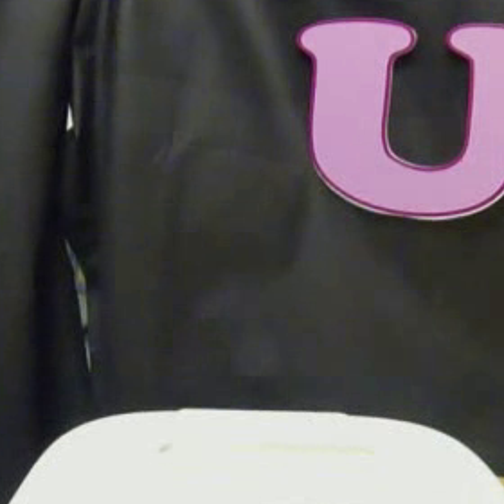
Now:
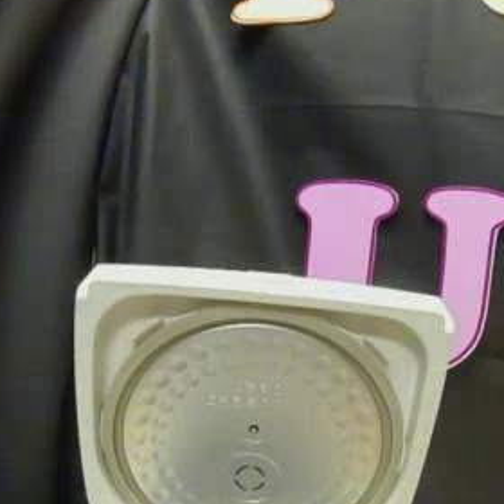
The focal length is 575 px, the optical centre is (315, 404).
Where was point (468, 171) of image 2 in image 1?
[496, 11]
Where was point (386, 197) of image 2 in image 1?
[402, 34]
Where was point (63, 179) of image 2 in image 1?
[32, 31]
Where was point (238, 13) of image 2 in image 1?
out of view
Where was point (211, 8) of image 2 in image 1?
out of view
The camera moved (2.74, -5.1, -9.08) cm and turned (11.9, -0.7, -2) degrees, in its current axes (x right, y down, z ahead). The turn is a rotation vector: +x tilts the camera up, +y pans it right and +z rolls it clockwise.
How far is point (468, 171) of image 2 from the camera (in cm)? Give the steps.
Match in image 1: (496, 11)
Lens distortion: too large to triangulate
Estimated depth ≈ 65.7 cm
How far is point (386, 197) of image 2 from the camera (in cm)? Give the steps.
Match in image 1: (402, 34)
Lens distortion: too large to triangulate
Estimated depth ≈ 70.2 cm
